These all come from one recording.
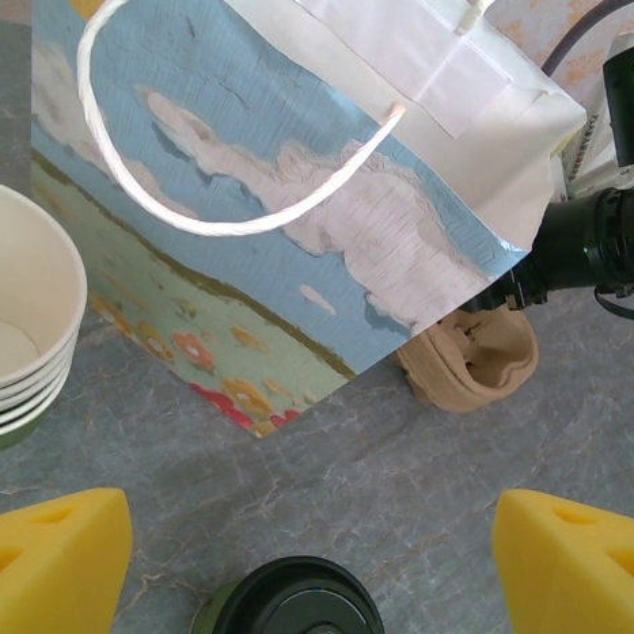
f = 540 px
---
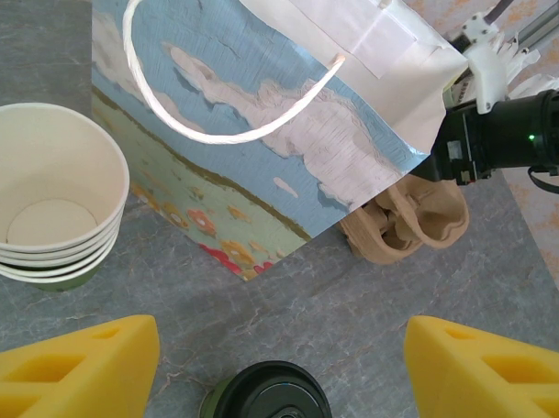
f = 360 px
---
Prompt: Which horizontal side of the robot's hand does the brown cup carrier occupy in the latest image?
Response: right

